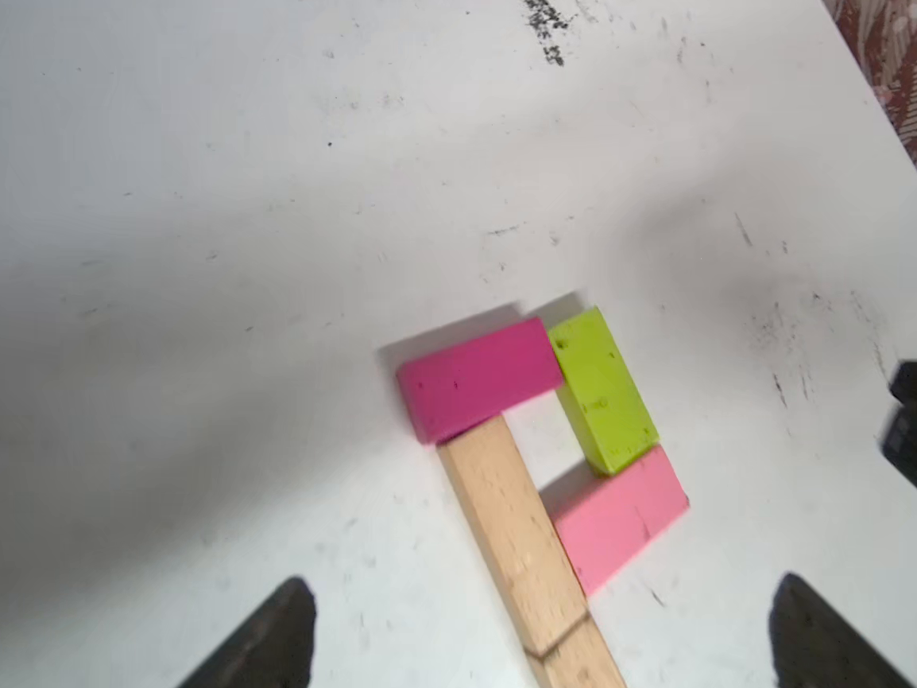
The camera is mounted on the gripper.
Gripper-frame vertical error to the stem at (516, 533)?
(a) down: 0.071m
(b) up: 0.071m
a
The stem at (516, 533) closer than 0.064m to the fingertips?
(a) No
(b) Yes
a
